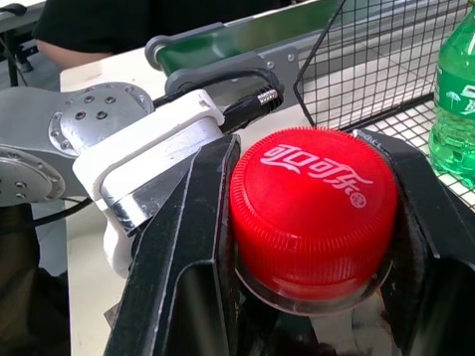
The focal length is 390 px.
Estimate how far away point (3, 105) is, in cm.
21.1
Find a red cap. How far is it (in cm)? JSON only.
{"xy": [312, 209], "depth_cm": 6.6}
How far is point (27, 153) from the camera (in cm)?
19.6
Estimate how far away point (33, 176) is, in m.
0.204
